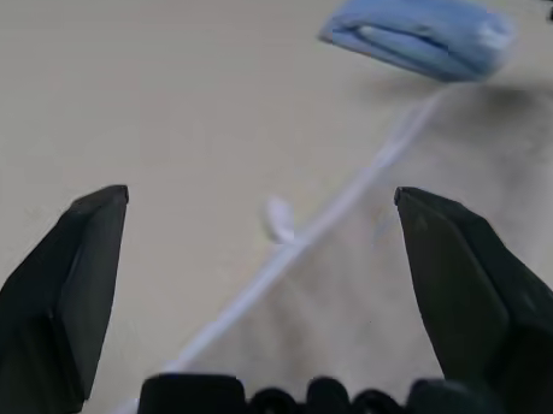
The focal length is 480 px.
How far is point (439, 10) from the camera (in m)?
0.505
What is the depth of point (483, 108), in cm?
44.0
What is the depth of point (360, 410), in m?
0.062
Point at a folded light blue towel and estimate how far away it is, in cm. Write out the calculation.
Position in the image: (421, 29)
Endpoints: (343, 4), (503, 56)
Size in pixels = √((503 − 343)² + (56 − 4)²) = 168 px
Physical size ≈ 17.2 cm
Depth = focal length × physical size / size in pixels = 480 × 17.2 / 168 = 49.1 cm
